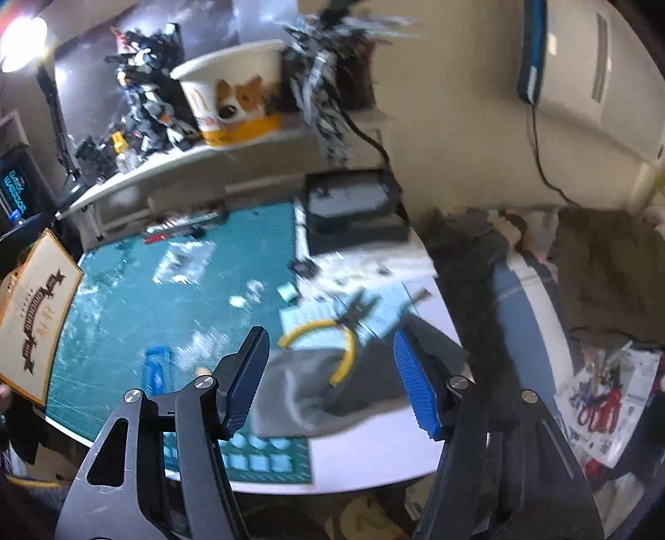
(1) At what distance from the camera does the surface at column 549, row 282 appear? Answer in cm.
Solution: about 44.1 cm
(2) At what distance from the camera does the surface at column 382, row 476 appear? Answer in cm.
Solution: about 19.2 cm
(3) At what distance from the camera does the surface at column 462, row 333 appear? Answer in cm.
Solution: about 56.9 cm
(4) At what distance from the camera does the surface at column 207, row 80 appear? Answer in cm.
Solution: about 23.3 cm
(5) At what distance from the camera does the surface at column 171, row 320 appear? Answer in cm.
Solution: about 31.3 cm
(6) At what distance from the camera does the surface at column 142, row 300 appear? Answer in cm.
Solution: about 33.3 cm
